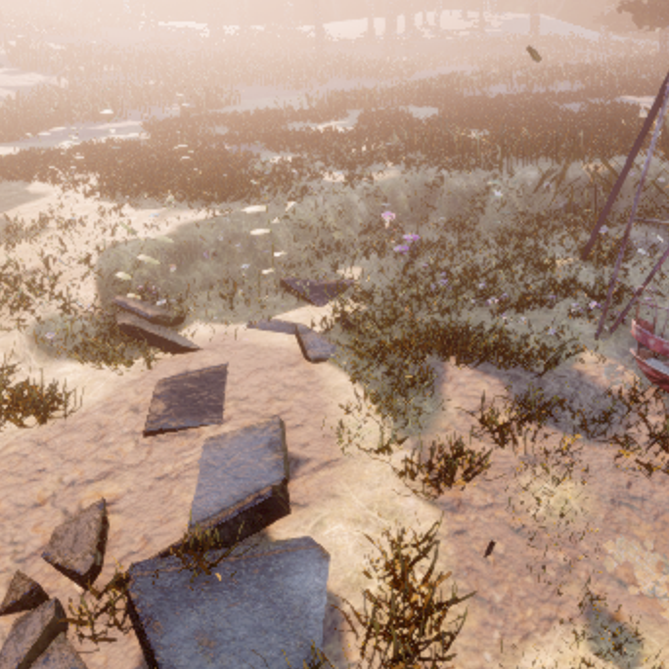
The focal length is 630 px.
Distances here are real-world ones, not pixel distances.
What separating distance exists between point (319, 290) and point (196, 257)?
319cm

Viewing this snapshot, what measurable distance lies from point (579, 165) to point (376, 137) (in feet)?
26.1

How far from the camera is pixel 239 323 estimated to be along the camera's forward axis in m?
12.2

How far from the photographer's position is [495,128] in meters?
21.9

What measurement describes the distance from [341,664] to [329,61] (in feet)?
170

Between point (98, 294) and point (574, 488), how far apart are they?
31.7 ft

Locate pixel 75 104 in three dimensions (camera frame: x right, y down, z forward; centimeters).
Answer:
(-1382, -1255, 3427)

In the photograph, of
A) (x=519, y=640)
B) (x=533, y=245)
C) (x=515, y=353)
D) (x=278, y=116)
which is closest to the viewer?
(x=519, y=640)

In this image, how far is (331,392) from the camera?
9.78 metres

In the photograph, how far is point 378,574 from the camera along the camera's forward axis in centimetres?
675

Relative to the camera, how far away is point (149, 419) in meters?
9.51

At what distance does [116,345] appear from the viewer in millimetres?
11962

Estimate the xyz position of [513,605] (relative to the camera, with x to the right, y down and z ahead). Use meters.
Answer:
(1.79, 2.60, 6.46)

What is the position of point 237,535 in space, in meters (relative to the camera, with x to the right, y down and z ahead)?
(-0.98, 2.09, 7.40)

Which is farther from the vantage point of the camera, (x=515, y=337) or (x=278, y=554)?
(x=515, y=337)

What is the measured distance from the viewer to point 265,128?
2727 centimetres

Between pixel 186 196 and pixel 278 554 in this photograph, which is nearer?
pixel 278 554

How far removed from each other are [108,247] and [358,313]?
5.77 m

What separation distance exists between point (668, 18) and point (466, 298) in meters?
24.9

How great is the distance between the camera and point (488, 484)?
7.63 metres

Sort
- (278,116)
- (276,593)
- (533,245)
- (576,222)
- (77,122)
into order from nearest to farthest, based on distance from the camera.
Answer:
1. (276,593)
2. (533,245)
3. (576,222)
4. (278,116)
5. (77,122)

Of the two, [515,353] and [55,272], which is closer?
[515,353]

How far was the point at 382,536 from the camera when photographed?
692cm
